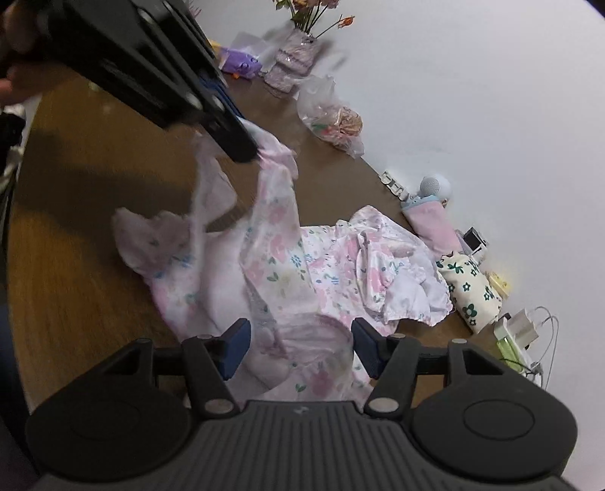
Can you measure the point at (71,173) to the point at (353,83)? (Unit: inches) 34 in.
the depth at the point at (353,83)? (Unit: inches) 31 in.
Would you say the point at (345,295) sits under 19 in away from the camera? Yes.
